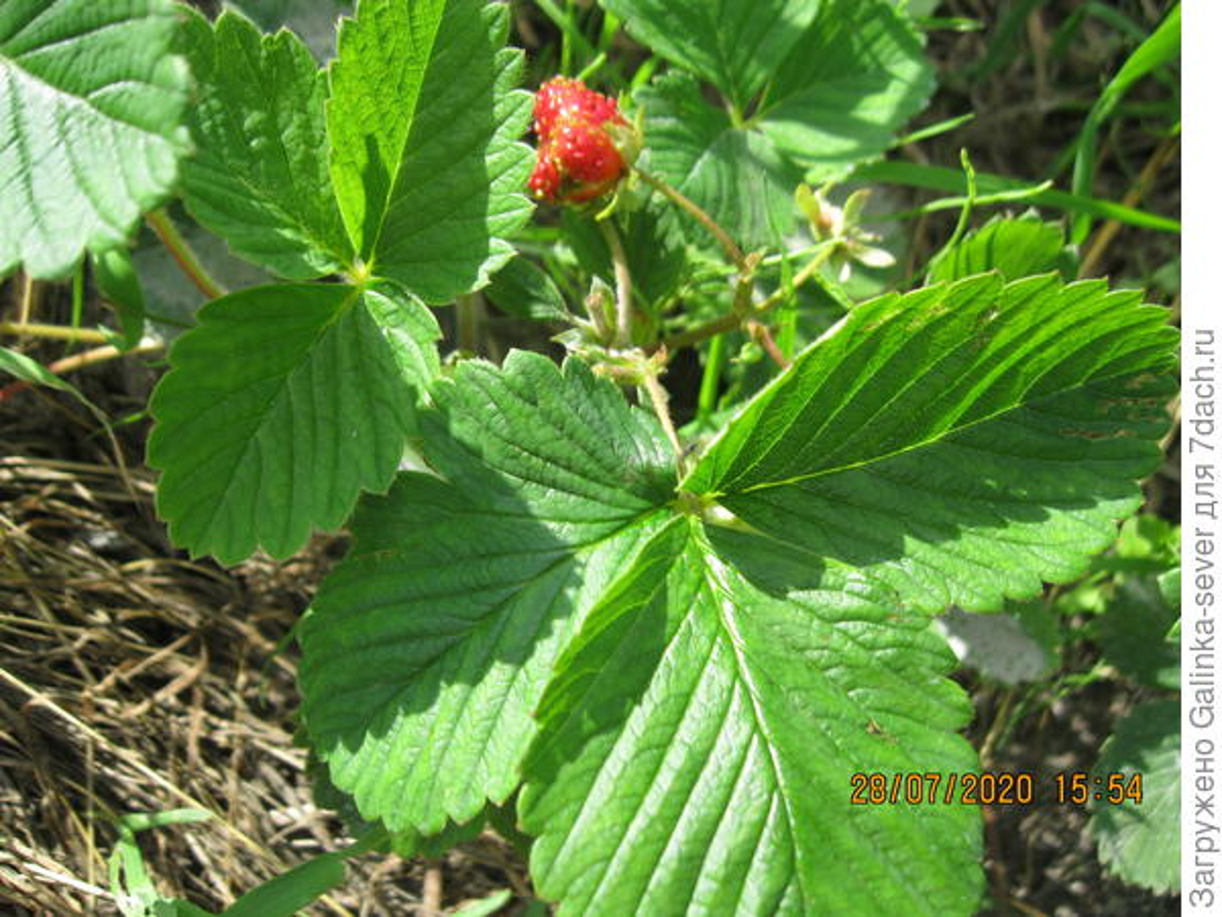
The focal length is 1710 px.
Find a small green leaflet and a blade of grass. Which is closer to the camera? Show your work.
Small green leaflet: pixel (958, 439), depth ≈ 20.0 cm
Blade of grass: pixel (1001, 186), depth ≈ 25.9 cm
Compare the depths: 20.0 < 25.9
Closer to the camera: small green leaflet
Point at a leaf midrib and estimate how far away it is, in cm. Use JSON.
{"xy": [937, 437], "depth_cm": 20.0}
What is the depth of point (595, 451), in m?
0.198
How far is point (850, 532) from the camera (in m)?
0.200
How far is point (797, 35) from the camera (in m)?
0.236
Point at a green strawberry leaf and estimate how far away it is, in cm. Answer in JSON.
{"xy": [730, 600], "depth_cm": 19.4}
